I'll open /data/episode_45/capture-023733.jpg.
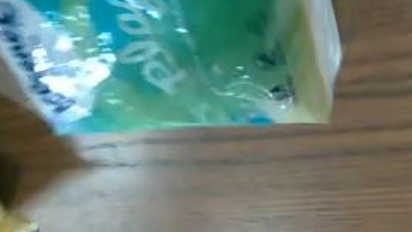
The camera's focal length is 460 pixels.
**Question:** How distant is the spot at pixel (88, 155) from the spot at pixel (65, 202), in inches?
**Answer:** ~1.5 in

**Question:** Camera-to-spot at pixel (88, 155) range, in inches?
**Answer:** ~6.7 in

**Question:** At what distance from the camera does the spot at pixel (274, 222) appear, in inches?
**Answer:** ~6.4 in

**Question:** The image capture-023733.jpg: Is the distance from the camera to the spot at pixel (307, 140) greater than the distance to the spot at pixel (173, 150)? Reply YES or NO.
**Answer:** NO

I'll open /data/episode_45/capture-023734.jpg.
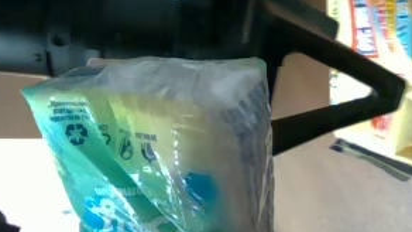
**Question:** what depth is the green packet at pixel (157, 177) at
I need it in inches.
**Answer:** ~3.7 in

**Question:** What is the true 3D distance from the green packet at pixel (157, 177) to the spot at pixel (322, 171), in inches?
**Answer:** ~15.0 in

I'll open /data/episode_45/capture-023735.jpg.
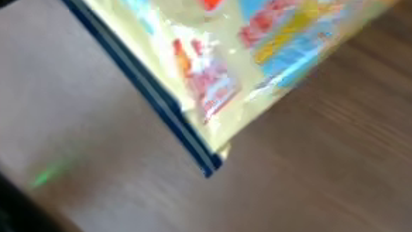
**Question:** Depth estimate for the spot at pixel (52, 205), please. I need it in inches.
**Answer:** ~17.6 in

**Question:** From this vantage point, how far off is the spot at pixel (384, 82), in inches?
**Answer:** ~6.8 in

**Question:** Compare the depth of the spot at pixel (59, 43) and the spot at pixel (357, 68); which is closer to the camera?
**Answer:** the spot at pixel (357, 68)

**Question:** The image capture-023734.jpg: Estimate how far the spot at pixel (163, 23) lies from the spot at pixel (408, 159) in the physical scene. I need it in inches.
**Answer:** ~6.1 in

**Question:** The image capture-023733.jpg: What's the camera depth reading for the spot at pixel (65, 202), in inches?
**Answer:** ~7.7 in

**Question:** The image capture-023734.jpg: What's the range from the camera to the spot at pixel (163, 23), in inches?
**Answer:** ~8.1 in

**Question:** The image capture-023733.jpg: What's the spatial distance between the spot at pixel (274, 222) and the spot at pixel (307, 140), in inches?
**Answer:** ~1.7 in

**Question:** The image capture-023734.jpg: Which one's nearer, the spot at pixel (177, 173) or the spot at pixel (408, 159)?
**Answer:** the spot at pixel (177, 173)

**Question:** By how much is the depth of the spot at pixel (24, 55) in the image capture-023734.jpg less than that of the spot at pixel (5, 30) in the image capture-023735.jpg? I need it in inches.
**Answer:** 5.2 in

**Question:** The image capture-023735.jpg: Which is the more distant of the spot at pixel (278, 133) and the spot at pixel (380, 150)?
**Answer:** the spot at pixel (278, 133)

